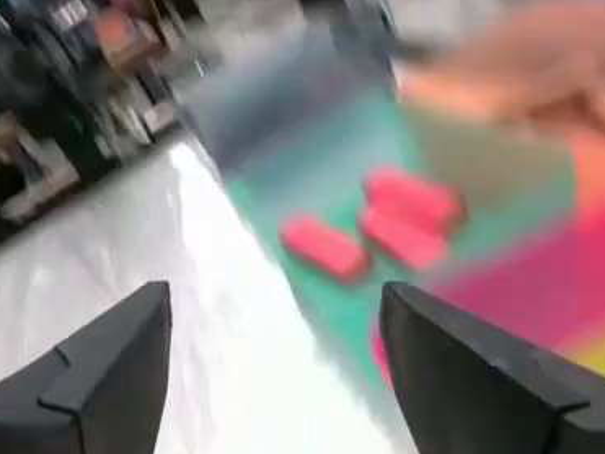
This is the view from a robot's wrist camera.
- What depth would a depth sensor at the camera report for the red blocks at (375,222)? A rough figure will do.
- 13 inches
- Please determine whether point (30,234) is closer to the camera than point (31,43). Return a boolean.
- false
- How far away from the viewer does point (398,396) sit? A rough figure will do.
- 4 inches
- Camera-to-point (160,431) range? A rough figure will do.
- 11 inches
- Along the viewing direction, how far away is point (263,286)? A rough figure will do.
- 14 inches
